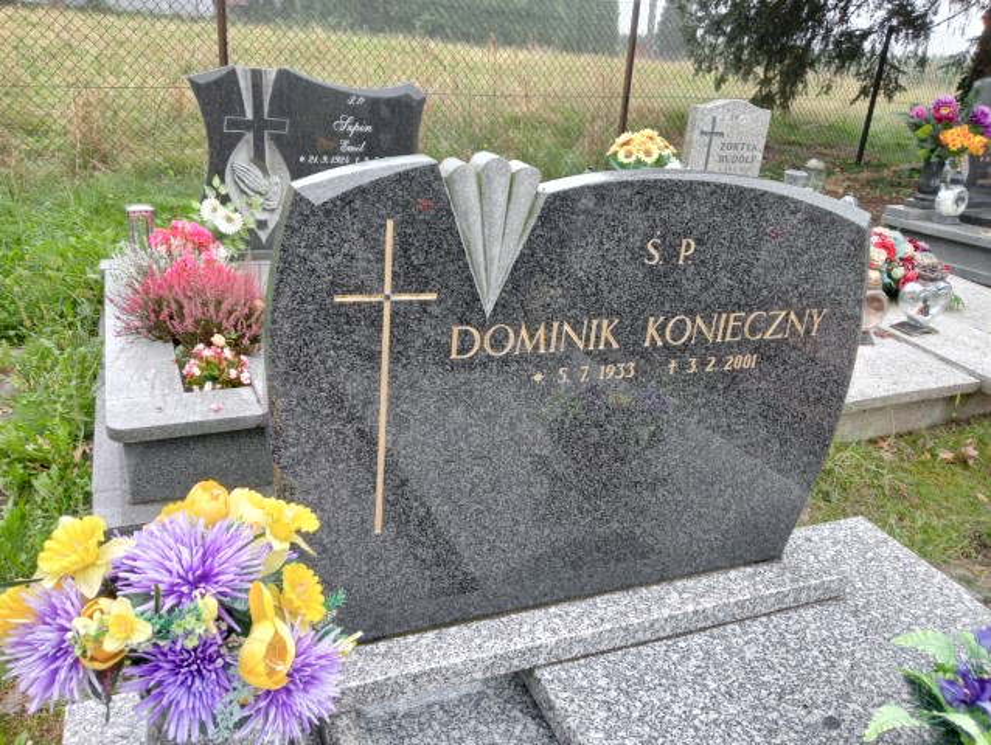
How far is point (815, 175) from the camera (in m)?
4.170
